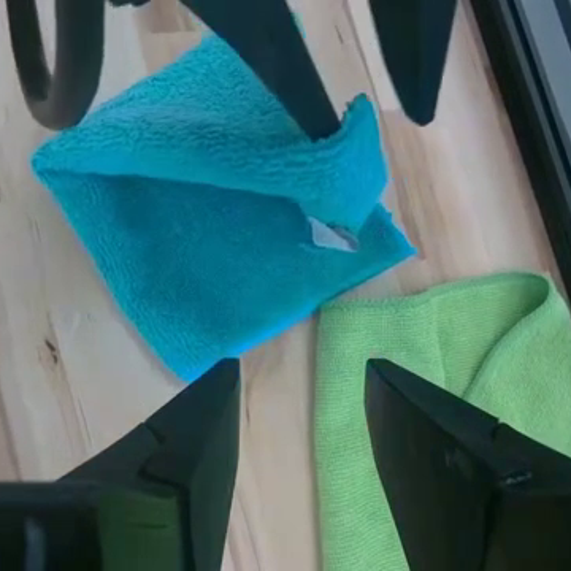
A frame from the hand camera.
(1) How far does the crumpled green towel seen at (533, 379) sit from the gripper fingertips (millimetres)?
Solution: 237 millimetres
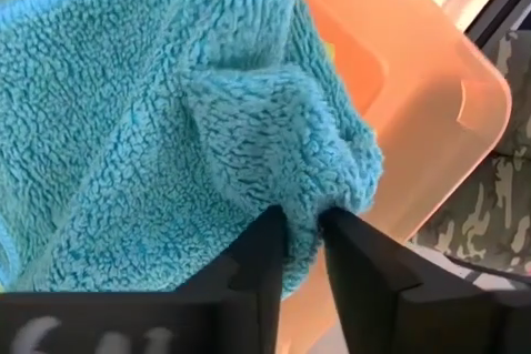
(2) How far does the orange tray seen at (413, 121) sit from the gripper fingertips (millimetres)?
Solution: 108 millimetres
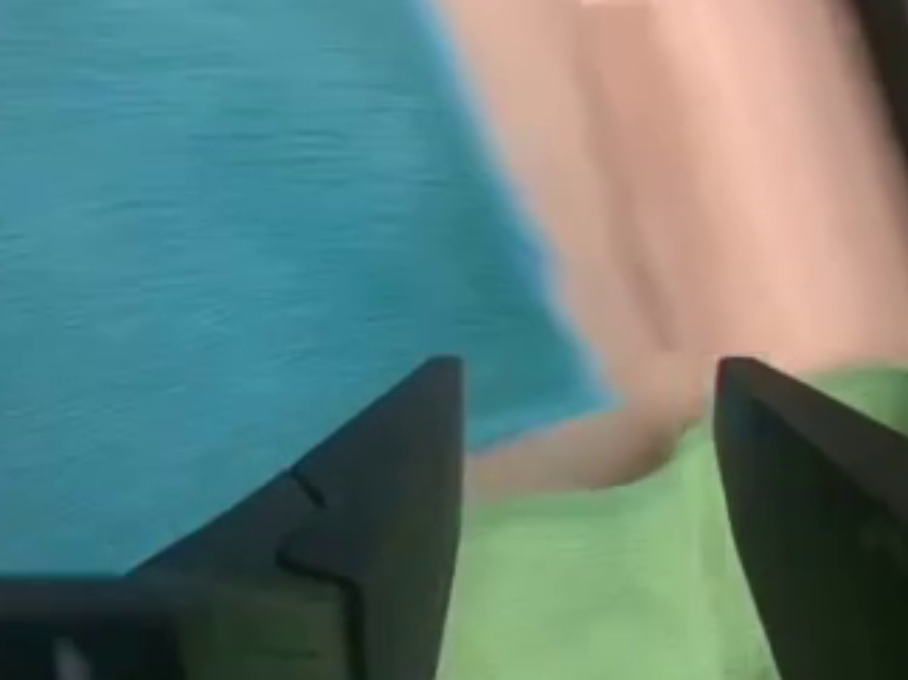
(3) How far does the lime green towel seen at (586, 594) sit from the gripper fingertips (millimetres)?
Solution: 91 millimetres
